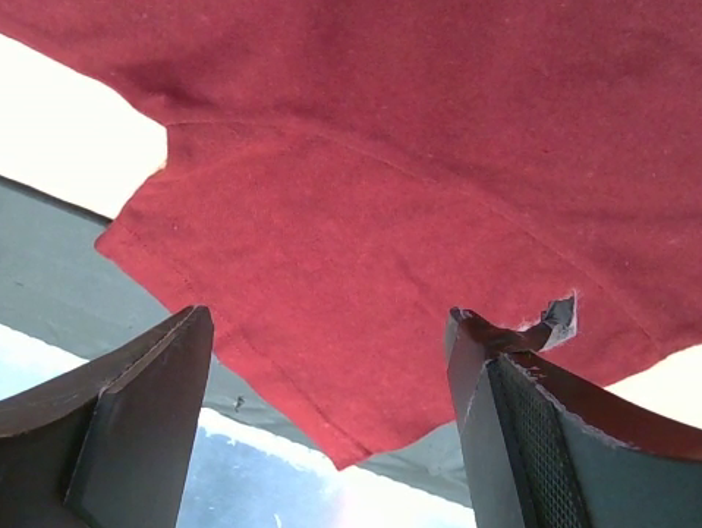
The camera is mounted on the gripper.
The surface at <622, 30> vs the surface at <264, 96>: is the first one nearer the camera? Format: JSON
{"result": true}
The surface at <367, 169> vs the surface at <443, 370>: is the first one nearer the camera? Format: JSON
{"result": true}
The surface at <484, 363> vs the surface at <554, 477>: is the first one nearer the camera? Format: JSON
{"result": false}
So how far is the surface at <554, 477> from the surface at <264, 96>, in millimetres? A rough figure will do. Format: JSON
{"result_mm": 164}
From where this photo was taken, how far away is the surface at <265, 499>, in millimetres? A rough figure will do. Format: JSON
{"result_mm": 384}
Based on this photo, what's the distance between the surface at <443, 370> and the surface at <367, 169>, in millimetres? A rough figure will do. Format: JSON
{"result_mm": 110}
